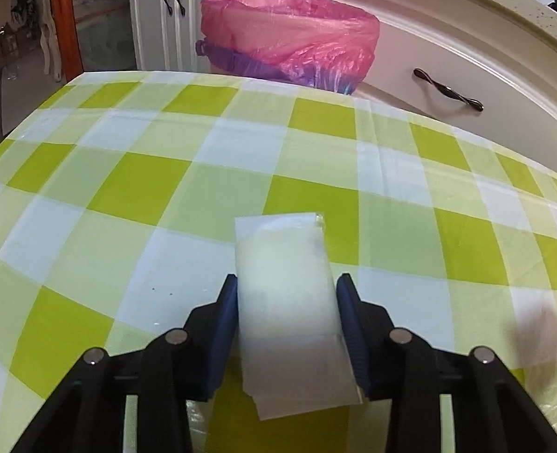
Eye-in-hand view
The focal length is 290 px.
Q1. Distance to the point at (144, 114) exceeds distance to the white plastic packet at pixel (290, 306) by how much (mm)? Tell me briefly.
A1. The point at (144, 114) is farther by 109 mm.

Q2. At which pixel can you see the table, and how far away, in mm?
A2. (104, 203), 159 mm

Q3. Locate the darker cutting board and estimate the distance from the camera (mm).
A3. I don't see a darker cutting board.

